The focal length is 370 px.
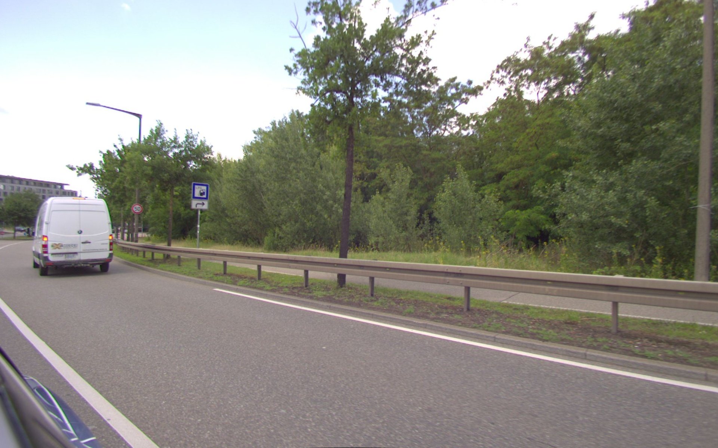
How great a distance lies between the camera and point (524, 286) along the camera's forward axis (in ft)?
16.6

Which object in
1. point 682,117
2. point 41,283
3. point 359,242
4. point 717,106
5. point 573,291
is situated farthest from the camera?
point 359,242

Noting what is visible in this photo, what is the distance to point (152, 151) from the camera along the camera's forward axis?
638 inches

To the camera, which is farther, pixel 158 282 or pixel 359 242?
pixel 359 242

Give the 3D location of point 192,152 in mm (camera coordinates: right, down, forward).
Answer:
(-7351, -3109, 17084)

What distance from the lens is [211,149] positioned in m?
17.1

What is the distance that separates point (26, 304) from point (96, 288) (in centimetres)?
220

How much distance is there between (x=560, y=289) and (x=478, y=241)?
985 cm

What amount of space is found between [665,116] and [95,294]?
549 inches

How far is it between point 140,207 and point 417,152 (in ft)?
56.8

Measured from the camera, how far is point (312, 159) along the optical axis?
19327 mm

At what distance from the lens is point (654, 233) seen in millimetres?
8810

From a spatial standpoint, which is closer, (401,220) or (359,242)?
(401,220)

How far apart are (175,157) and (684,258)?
18333 mm

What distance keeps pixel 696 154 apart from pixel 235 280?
11.1m

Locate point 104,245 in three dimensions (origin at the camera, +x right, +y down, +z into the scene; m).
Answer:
(-7.75, 0.69, 11.64)

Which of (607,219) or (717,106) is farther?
(607,219)

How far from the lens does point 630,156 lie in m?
11.0

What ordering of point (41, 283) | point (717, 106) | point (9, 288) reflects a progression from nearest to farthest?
point (717, 106)
point (9, 288)
point (41, 283)

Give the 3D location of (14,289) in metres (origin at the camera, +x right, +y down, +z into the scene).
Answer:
(-8.87, 1.71, 9.77)

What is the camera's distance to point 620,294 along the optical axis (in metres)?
4.38

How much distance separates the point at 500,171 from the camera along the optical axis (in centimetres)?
2284

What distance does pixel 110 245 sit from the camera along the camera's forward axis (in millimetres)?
11784
